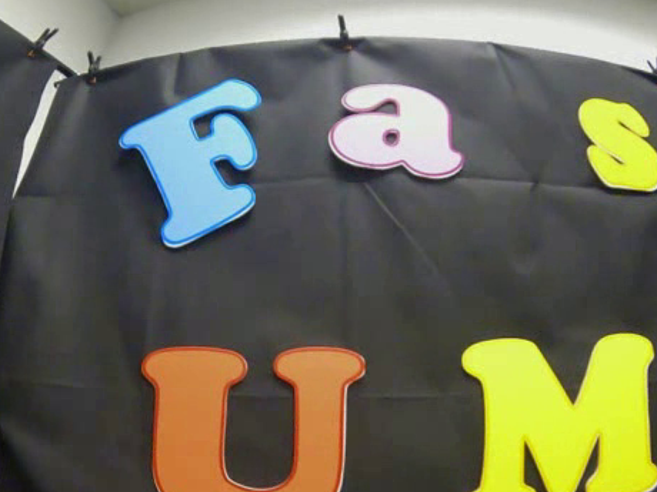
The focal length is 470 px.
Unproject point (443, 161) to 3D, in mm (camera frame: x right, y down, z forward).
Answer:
(182, -157, 701)

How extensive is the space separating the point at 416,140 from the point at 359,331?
36.4 cm

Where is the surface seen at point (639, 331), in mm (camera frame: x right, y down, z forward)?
(472, 113, 562)

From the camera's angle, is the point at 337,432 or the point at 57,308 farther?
the point at 57,308

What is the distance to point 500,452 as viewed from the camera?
50.7 cm

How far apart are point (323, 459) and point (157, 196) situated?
515mm

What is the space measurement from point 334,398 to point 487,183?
0.433 metres

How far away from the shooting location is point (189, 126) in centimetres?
74.8

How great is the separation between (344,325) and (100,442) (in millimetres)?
385

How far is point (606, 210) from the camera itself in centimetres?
64.8

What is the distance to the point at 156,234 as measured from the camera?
2.176ft

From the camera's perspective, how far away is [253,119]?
29.63 inches

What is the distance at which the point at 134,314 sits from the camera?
60.4 centimetres

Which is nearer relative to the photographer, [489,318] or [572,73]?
[489,318]

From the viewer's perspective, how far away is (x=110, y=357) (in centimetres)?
57.1

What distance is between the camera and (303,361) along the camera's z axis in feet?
1.871

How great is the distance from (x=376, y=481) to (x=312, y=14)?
4.448ft

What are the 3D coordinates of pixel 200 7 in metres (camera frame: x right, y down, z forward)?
(-0.408, -1.005, 1.392)

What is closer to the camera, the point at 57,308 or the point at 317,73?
the point at 57,308

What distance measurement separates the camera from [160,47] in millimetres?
1279

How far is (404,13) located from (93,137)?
78.7 cm
